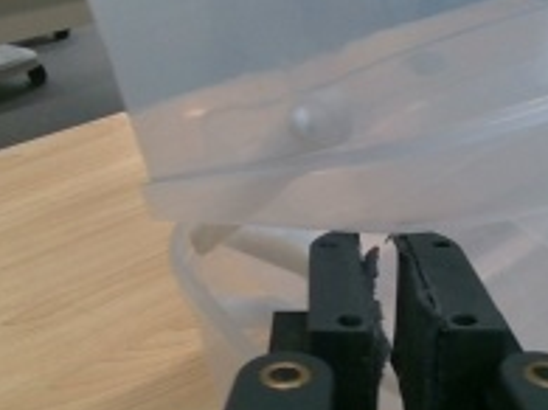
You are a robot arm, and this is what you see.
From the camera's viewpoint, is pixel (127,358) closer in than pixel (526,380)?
No.

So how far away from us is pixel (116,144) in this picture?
I'd estimate 46.7 centimeters.

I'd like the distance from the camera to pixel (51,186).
Somewhere near 42.6 centimeters.

